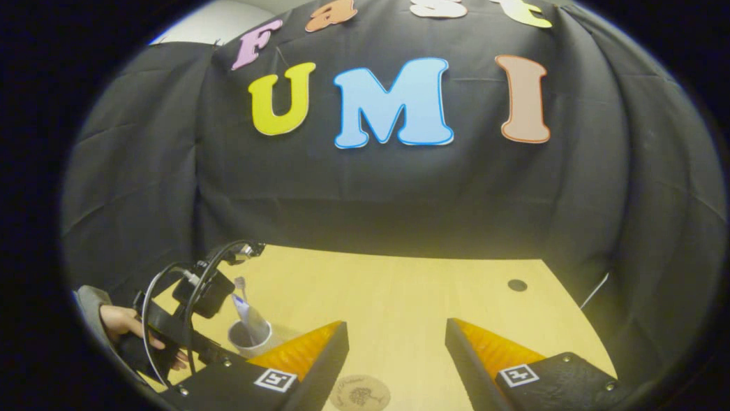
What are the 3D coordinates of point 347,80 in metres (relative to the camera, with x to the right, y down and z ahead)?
(-0.072, -0.457, 0.618)

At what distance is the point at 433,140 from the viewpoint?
0.550 m

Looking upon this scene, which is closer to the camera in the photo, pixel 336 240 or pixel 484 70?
pixel 484 70

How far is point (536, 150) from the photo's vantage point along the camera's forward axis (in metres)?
0.438

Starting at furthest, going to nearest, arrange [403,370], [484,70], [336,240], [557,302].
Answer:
[336,240]
[484,70]
[557,302]
[403,370]

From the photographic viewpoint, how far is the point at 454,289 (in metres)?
0.465

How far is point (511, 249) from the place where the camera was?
0.547 m

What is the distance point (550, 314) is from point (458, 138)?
0.530 metres

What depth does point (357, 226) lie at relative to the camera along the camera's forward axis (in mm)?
746

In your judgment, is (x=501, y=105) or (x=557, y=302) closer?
(x=557, y=302)

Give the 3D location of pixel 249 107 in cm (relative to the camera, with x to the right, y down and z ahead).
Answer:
(-49.6, -47.5, 76.5)

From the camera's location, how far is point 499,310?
357mm

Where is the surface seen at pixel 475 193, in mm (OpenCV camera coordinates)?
(293, -41, 548)

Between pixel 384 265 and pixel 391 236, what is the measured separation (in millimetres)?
122

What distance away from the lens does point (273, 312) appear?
410 mm

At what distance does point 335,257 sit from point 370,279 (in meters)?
0.180

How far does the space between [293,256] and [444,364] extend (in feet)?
1.912

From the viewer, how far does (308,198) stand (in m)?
0.799

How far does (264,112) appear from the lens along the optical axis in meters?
0.760

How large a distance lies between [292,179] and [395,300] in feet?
1.966

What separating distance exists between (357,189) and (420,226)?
235mm

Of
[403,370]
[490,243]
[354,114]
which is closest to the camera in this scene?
[403,370]

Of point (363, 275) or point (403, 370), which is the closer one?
point (403, 370)
